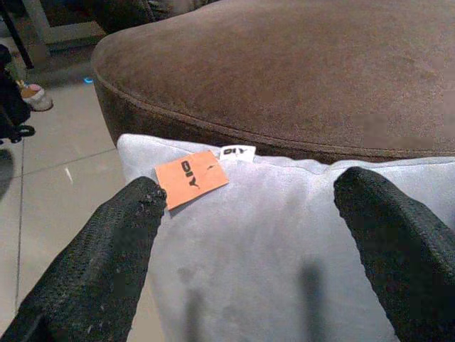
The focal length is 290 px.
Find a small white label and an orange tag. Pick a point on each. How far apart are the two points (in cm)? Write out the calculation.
Small white label: at (234, 152), depth: about 24.3 cm
Orange tag: at (196, 174), depth: about 23.4 cm
Gap in the image plane: about 3.6 cm
Depth gap = 24.3 - 23.4 = 0.9 cm
Straight-line distance = sqrt(gap in the image plane^2 + depth gap^2) = sqrt(3.6^2 + 0.9^2) = 3.7 cm
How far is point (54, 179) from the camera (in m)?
0.79
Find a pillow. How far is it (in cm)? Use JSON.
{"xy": [254, 261], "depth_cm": 20.1}
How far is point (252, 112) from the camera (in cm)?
27.0
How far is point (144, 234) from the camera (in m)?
0.09
